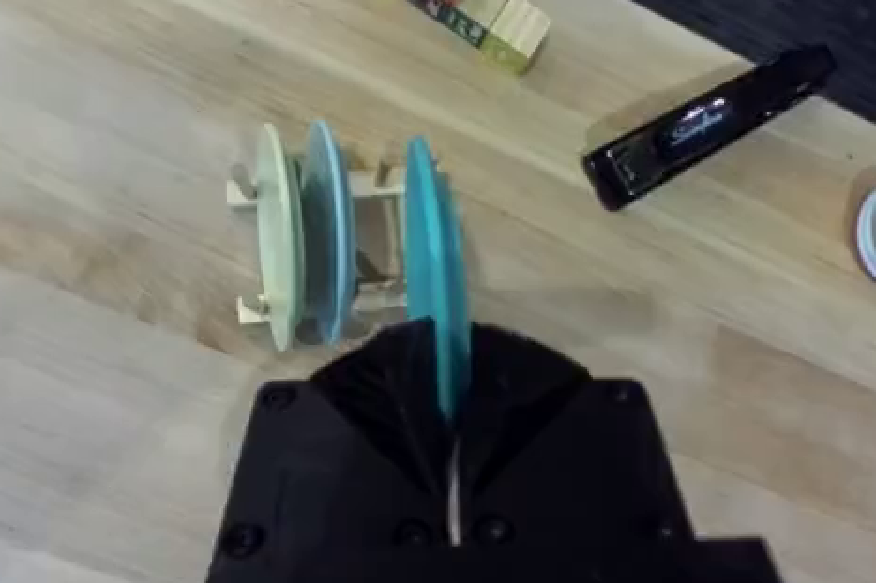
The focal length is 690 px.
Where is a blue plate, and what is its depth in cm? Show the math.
Position in the image: (327, 199)
Edge pixels: (323, 122), (334, 341)
Size in pixels = √((334 − 323)² + (341 − 122)²) = 219 px
Real size ≈ 10.4 cm
Distance from the camera = focal length × real size / size in pixels = 690 × 10.4 / 219 = 32.8 cm
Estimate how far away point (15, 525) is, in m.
0.38
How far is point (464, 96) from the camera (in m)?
0.44
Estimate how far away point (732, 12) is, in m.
1.47
